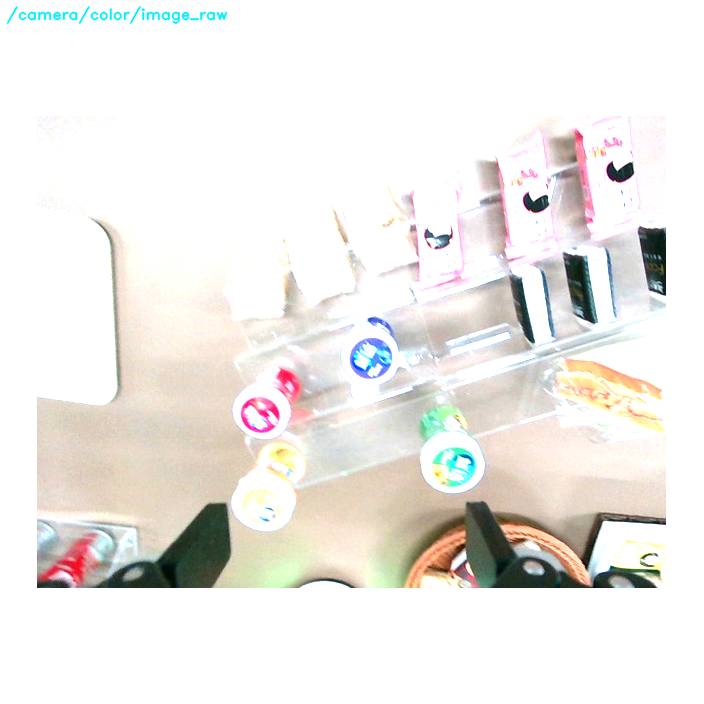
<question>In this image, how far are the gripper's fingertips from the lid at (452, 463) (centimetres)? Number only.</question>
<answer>22.5</answer>
